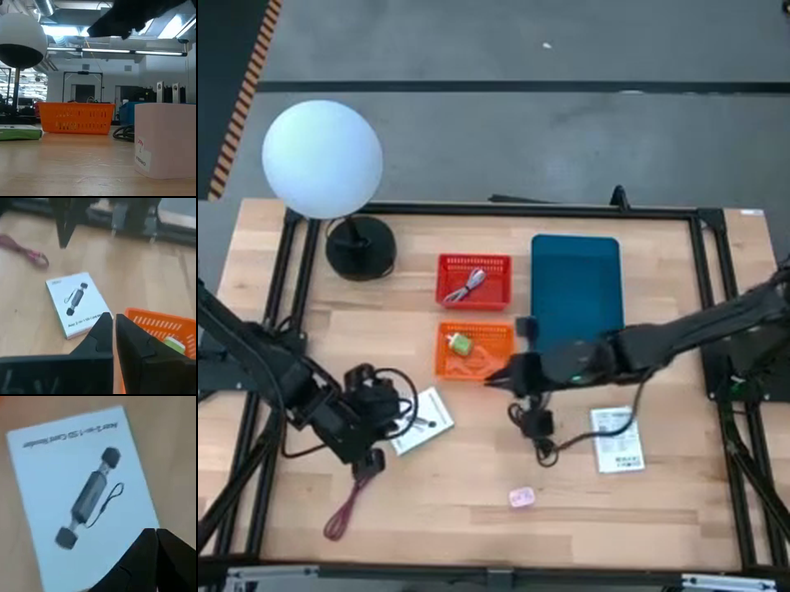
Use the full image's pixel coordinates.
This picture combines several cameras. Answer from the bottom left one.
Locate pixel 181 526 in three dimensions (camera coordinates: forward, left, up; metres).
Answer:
(0.209, -0.062, -0.024)

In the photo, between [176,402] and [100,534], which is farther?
[176,402]

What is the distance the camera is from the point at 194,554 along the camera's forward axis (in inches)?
3.12

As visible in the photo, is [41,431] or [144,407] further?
[144,407]

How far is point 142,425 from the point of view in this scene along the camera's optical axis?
0.221 meters

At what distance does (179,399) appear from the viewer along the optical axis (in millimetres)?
226

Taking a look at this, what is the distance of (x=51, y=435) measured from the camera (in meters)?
0.200

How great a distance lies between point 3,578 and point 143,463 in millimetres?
127

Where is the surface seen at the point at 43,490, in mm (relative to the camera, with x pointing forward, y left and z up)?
(193, 36, 2)

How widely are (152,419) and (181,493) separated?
62 mm

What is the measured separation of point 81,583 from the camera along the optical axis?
0.184 metres

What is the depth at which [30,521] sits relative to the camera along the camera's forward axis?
0.623ft

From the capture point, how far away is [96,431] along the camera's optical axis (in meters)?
0.202

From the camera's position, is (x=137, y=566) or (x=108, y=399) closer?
(x=137, y=566)

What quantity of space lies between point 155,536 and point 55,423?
0.133 m

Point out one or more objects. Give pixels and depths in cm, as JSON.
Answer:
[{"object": "white printed packet", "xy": [82, 498], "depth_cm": 19.3}]

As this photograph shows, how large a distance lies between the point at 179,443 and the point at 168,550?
0.155 metres

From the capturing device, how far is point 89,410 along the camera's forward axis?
221mm
